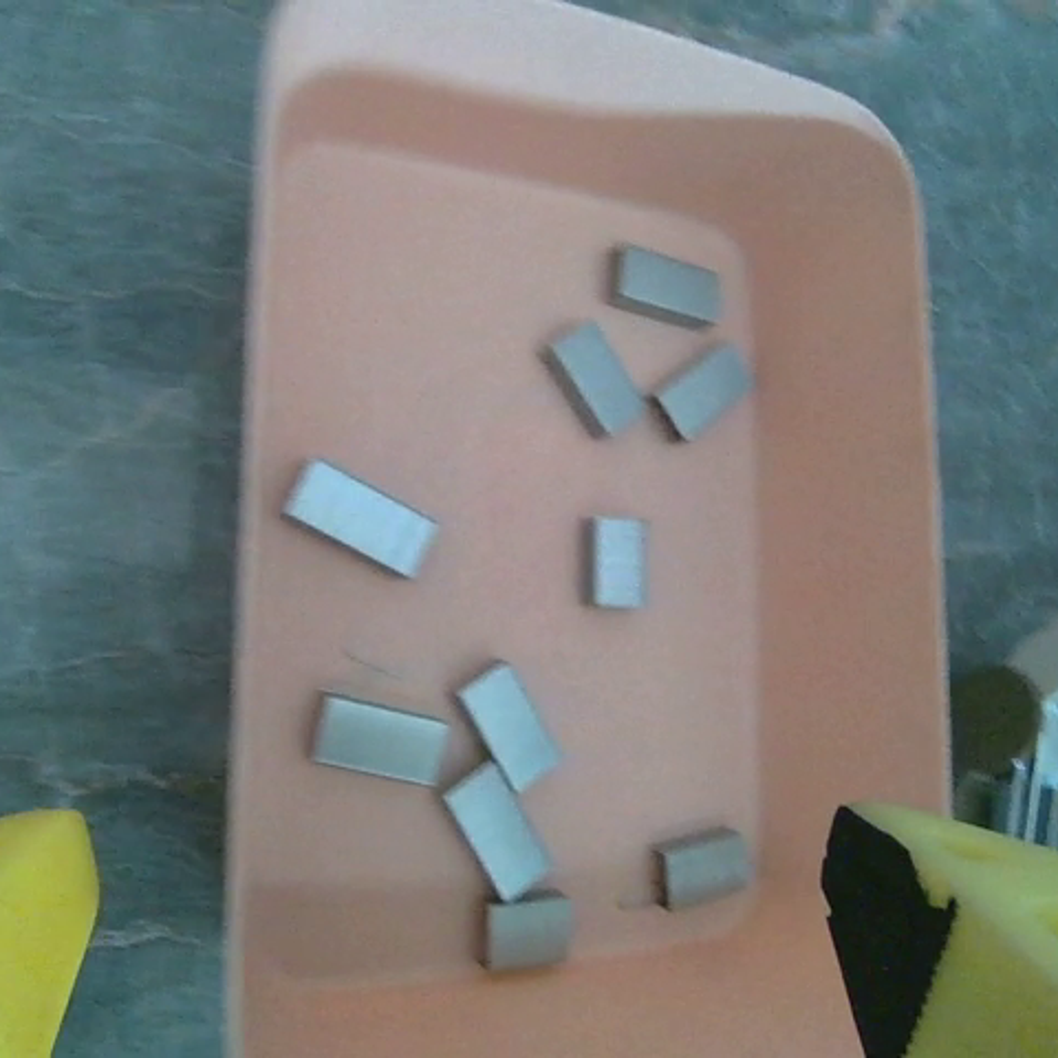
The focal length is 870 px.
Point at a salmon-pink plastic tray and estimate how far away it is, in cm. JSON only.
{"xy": [463, 153], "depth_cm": 18.1}
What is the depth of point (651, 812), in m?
0.187
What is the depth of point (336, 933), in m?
0.162
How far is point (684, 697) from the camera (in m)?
0.192
